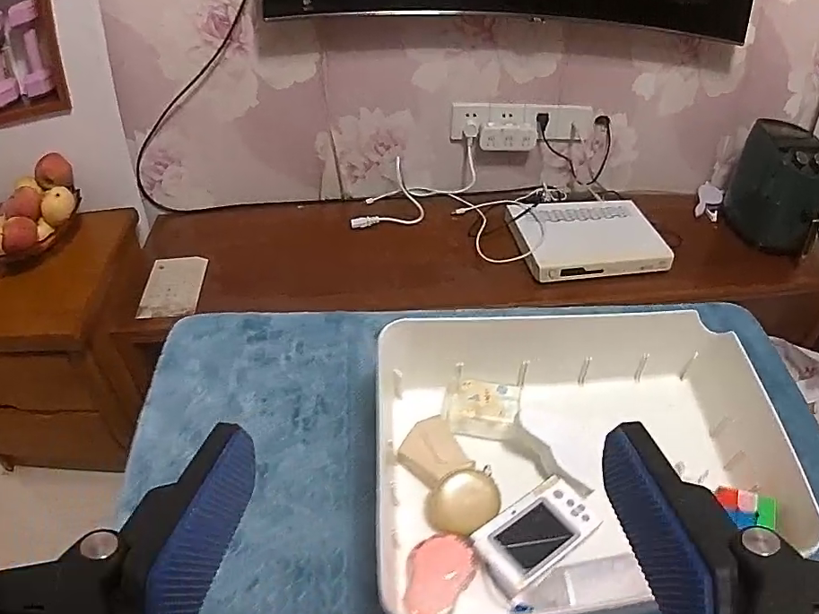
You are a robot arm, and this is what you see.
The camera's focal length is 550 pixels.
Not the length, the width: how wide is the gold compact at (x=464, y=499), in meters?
0.058 m
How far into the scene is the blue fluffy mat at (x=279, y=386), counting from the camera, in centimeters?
47.2 cm
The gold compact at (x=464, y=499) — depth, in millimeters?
376 mm
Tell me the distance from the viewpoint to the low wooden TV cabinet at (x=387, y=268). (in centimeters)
106.2 cm
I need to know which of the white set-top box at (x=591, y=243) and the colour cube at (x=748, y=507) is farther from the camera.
the white set-top box
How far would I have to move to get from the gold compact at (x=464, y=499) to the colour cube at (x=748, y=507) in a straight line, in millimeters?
214 mm
